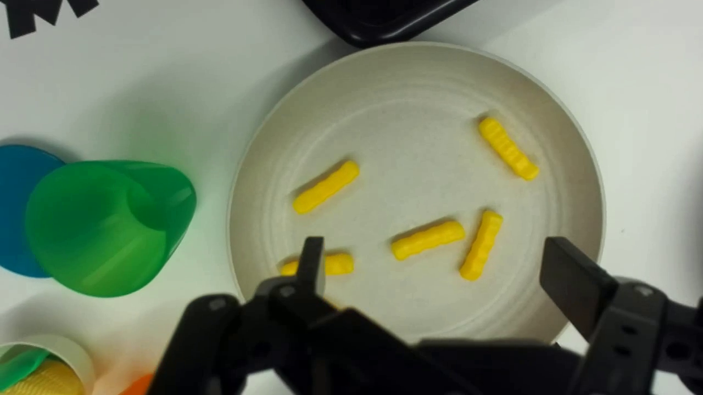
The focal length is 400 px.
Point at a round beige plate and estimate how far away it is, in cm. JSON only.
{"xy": [417, 137], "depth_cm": 28.3}
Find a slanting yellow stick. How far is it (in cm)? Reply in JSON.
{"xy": [428, 240], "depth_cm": 29.2}
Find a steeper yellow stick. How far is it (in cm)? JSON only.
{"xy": [481, 246], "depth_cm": 29.3}
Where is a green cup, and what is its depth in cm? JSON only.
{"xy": [105, 231], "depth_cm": 27.4}
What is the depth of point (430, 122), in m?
0.28
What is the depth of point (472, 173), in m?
0.29
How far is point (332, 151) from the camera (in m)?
0.28
